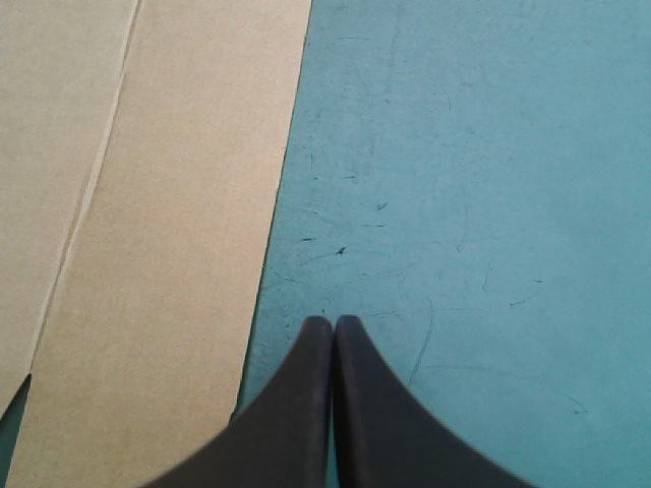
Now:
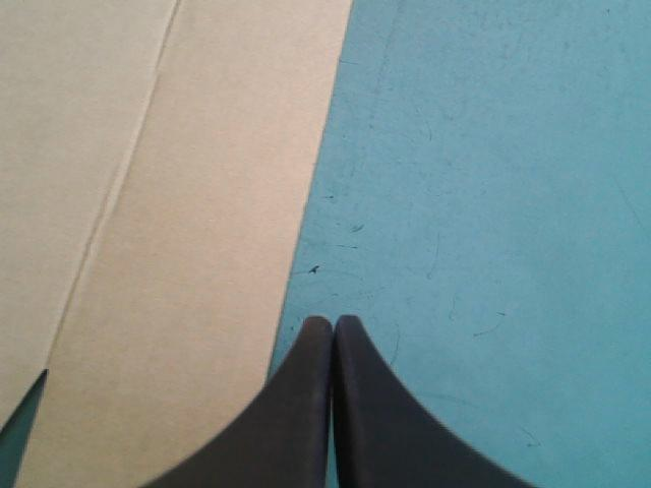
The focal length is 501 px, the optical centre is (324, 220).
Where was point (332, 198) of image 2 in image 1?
[353, 178]
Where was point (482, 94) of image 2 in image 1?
[501, 56]
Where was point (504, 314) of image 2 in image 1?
[540, 281]
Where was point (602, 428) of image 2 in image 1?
out of view
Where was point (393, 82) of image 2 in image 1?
[407, 54]
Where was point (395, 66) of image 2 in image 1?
[407, 37]
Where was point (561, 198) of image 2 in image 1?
[594, 157]
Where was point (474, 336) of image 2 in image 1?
[511, 305]
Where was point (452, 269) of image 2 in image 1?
[482, 240]
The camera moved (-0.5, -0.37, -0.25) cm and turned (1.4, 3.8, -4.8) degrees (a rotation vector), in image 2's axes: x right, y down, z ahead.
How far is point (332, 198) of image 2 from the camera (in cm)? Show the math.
In image 1: (353, 178)
Lens distortion: small
With the camera's turn undone = (353, 178) rotated by (-1.4, -3.8, 4.8) degrees = (323, 192)
Parallax in x = 323 - 332 = -9 px, too small to triangulate
Depth by eye ≈ 27.6 cm
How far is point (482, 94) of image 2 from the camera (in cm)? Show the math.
In image 1: (501, 56)
Lens distortion: small
With the camera's turn undone = (501, 56) rotated by (-1.4, -3.8, 4.8) degrees = (475, 86)
Parallax in y = 86 - 94 = -8 px, too small to triangulate
Depth by eye ≈ 30.5 cm
